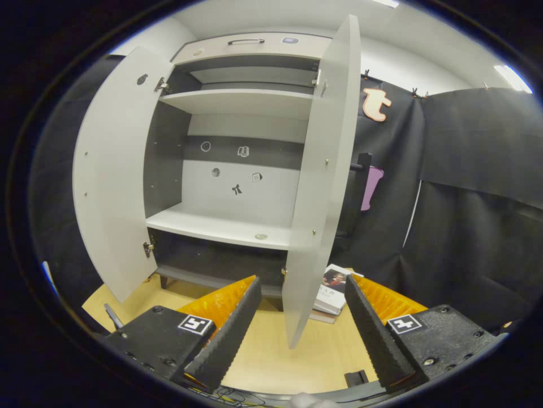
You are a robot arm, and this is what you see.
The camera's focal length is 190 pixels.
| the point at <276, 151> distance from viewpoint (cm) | 68.9 |
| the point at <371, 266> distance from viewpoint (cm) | 103.8 |
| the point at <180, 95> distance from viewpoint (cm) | 40.0 |
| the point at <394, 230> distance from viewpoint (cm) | 94.9 |
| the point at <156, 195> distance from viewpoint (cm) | 54.5 |
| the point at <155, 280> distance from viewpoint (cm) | 61.0 |
